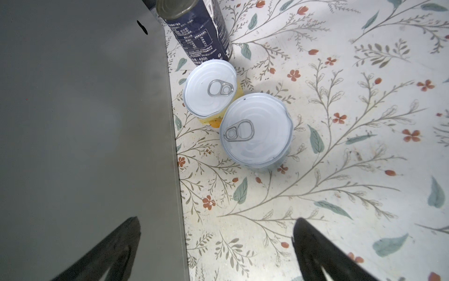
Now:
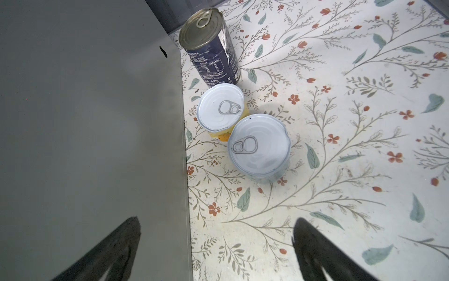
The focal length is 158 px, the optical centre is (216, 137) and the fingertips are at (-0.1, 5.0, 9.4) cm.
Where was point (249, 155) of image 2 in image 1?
[245, 142]
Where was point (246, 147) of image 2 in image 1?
[241, 133]
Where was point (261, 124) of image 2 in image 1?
[258, 106]
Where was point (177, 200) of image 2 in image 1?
[167, 195]
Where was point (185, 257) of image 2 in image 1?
[180, 254]
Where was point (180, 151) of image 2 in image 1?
[169, 141]
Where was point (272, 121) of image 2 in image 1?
[270, 102]
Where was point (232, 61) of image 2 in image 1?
[221, 33]
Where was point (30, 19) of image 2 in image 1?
out of view
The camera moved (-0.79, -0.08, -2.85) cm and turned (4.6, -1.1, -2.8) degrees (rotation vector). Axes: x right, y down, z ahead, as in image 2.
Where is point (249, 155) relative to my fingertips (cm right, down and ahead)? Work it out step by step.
In image 1: (245, 142)
Lens distortion: small
Corrected for the turn = (245, 142) rotated by (-4.6, 1.1, 2.8) degrees = (248, 156)
Disparity in x = 248 - 249 = -1 px, too small to triangulate
Estimated depth ~ 19.2 cm
Right of the camera = (x - centre x) * depth / focal length = (249 - 216) * 19.2 / 158 = 4.0 cm
Down from the camera = (y - centre y) * depth / focal length = (155 - 137) * 19.2 / 158 = 2.2 cm
From the fingertips = (right, down, depth) - fingertips = (4.0, 2.2, 19.2) - (-0.1, 5.0, 9.4) = (4.1, -2.8, 9.8) cm
Is that point where the fingertips would close? no
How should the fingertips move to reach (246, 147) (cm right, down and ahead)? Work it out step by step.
In image 1: (241, 133)
Lens distortion: small
Corrected for the turn = (241, 133) rotated by (-4.6, 1.1, 2.8) degrees = (244, 147)
Disparity in x = 244 - 246 = -2 px, too small to triangulate
Estimated depth ~ 19.6 cm
Right of the camera = (x - centre x) * depth / focal length = (246 - 216) * 19.6 / 158 = 3.7 cm
Down from the camera = (y - centre y) * depth / focal length = (147 - 137) * 19.6 / 158 = 1.2 cm
From the fingertips = (right, down, depth) - fingertips = (3.7, 1.2, 19.6) - (-0.1, 5.0, 9.4) = (3.8, -3.8, 10.2) cm
Is that point where the fingertips would close? no
